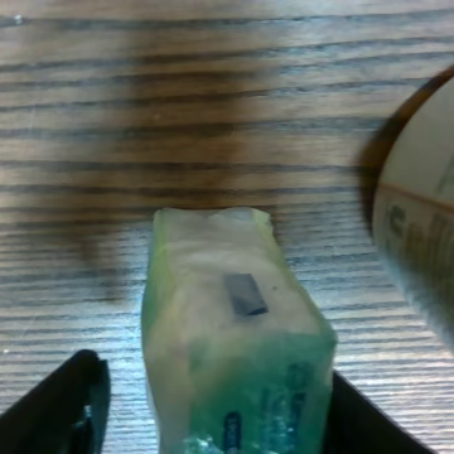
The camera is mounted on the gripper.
**Question:** Homework: given the wrist camera view, must the robot's hand move up or down to point directly at the teal packet at (x=240, y=338)? Tell me briefly.
**Answer:** The gripper should go up.

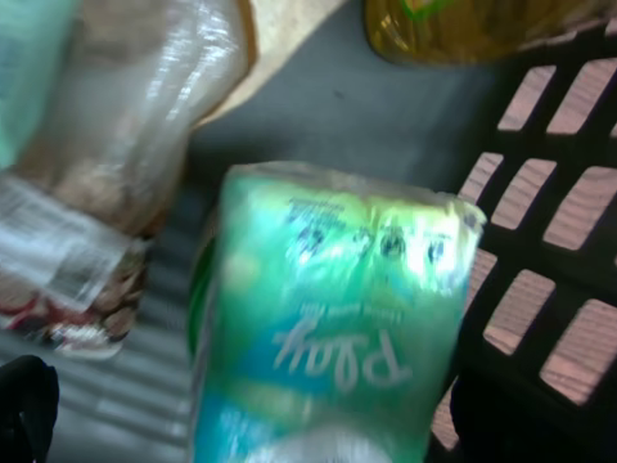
**Question:** Homework: given the wrist camera view, must the robot's hand move up or down to point directly at the teal packet at (x=338, y=275)? Tell me briefly.
**Answer:** The gripper should go up.

